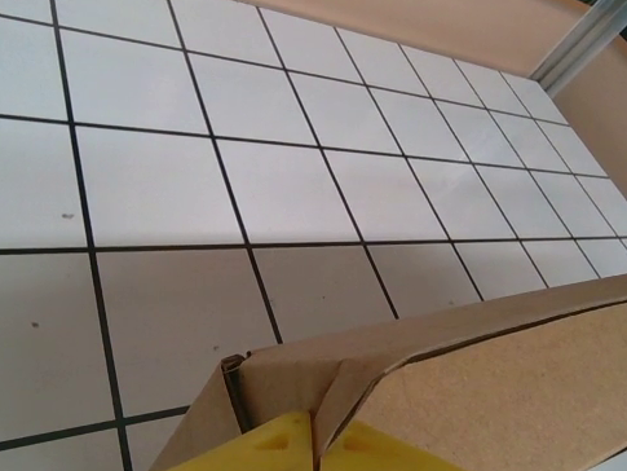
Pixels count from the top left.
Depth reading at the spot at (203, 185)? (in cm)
35.6

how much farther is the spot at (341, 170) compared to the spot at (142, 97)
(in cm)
6.3

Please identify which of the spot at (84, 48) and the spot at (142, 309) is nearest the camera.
spot at (142, 309)

